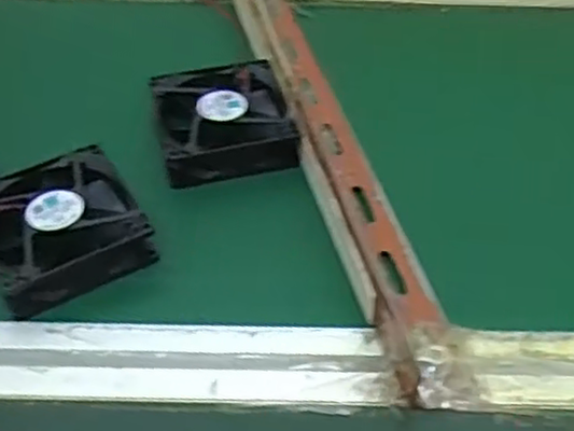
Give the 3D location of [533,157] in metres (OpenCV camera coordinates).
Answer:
(0.187, -0.044, 0.575)

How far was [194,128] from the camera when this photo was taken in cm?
45.4

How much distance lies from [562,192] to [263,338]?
0.297 m

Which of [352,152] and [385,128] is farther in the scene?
[385,128]

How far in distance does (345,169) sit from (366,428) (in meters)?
0.162

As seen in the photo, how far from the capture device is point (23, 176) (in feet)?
1.430

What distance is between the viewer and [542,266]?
1.834 feet

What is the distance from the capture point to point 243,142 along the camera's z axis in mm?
454

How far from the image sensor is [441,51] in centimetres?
58.7

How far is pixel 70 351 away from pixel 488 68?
37.9 centimetres

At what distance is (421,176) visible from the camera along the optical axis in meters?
0.579

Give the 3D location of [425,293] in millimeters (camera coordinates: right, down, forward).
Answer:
(72, 40, 394)

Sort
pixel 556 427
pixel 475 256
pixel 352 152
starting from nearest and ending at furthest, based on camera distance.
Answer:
1. pixel 556 427
2. pixel 352 152
3. pixel 475 256

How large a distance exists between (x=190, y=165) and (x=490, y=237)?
0.805 feet

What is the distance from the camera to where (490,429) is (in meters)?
0.346

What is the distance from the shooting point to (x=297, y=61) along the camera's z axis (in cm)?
53.2

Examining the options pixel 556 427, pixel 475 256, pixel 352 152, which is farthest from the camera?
pixel 475 256

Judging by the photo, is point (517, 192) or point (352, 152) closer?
point (352, 152)

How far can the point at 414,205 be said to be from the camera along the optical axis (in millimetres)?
574

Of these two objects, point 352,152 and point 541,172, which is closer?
point 352,152

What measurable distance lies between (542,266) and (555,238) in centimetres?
2.3

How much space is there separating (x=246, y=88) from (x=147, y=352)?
0.615ft

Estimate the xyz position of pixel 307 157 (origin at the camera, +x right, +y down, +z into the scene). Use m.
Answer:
(0.012, -0.034, 0.446)
